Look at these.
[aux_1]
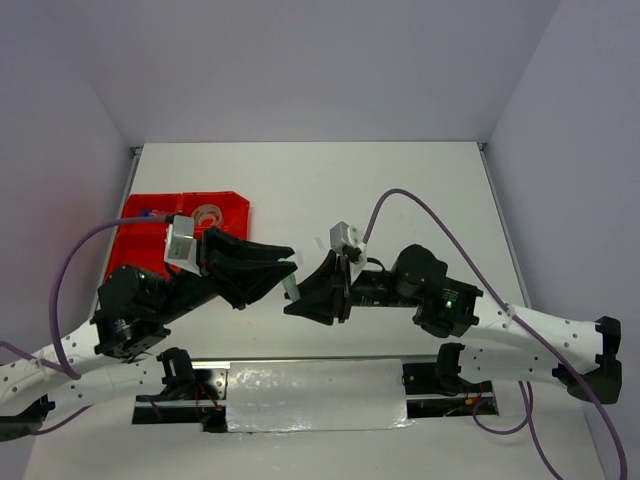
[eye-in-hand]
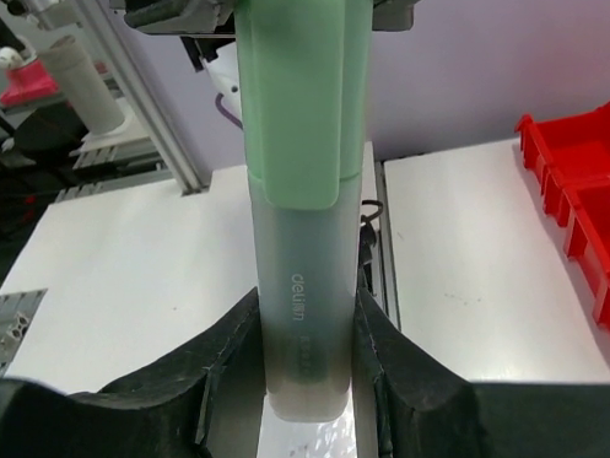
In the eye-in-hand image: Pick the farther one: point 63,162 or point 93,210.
Point 63,162.
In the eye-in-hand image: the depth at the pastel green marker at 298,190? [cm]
9.5 cm.
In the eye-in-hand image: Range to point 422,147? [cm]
76.5 cm.
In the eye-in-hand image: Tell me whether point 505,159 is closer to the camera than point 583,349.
Nope.
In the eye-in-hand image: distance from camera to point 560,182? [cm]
50.7 cm.
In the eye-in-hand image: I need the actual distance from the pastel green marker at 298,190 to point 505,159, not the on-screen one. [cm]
64.5 cm.
